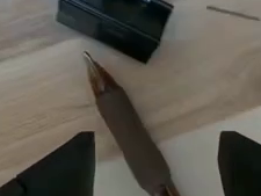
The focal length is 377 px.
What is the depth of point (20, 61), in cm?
12.4
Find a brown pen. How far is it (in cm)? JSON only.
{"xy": [135, 134], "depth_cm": 12.6}
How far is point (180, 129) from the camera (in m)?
0.13
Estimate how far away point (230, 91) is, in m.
0.13
